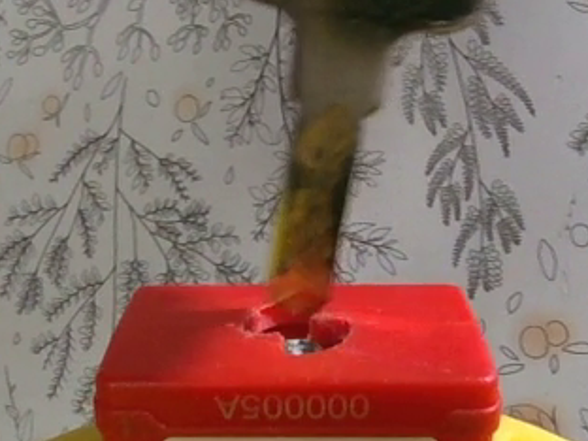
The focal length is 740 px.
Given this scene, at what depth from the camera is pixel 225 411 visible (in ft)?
0.22

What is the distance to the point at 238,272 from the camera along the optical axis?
0.772 ft

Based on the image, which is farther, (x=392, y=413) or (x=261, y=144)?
(x=261, y=144)

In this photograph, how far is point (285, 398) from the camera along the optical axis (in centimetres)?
6.7

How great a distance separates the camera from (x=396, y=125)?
0.22m

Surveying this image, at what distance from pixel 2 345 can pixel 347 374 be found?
0.23 metres

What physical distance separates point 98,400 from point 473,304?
15.9 cm

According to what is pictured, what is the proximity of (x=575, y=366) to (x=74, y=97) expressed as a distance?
0.19 meters

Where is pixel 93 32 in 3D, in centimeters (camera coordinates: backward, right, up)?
(-25.9, -7.2, 6.7)

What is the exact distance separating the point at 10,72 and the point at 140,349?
0.23m

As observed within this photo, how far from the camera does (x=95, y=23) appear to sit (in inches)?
10.18

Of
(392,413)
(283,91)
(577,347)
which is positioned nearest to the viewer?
(392,413)

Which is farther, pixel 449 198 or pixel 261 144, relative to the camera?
pixel 261 144

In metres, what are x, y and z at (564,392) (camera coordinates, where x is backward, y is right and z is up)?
(-0.202, 0.074, -0.047)

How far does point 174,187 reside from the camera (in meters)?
0.24

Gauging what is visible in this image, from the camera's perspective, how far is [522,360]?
206 millimetres

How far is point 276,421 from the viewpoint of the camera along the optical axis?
0.223 feet

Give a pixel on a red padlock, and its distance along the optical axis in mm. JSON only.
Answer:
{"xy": [294, 387], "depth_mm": 67}
